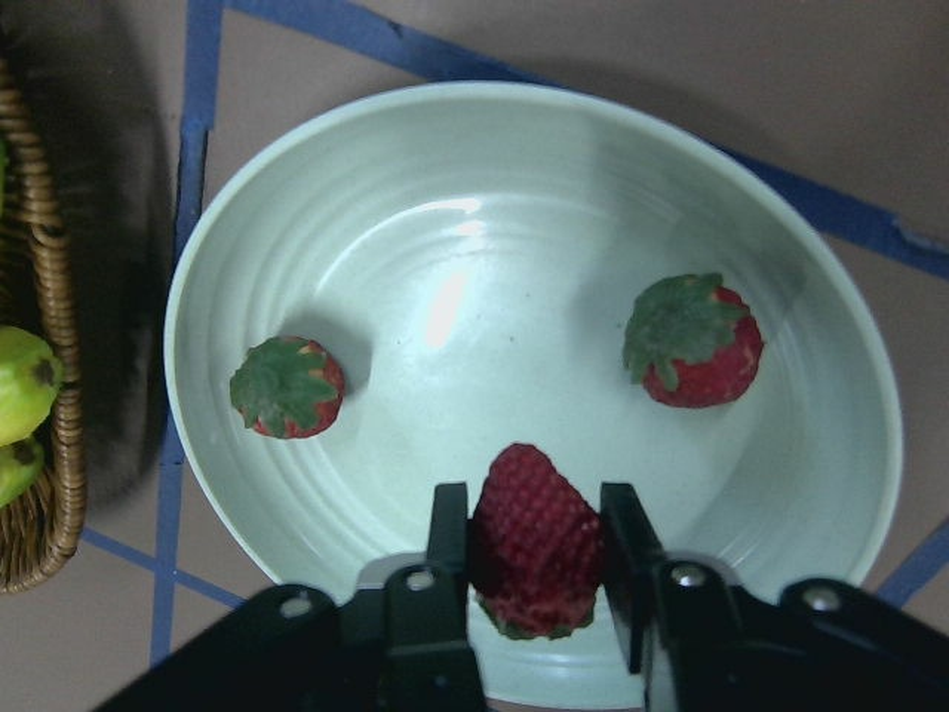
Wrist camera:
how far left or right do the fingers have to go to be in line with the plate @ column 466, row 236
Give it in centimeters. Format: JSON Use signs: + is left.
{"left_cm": 1.7}

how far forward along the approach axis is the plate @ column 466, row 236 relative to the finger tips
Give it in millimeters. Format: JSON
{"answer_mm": 30}

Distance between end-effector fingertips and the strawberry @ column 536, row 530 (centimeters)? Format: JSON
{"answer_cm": 2.2}

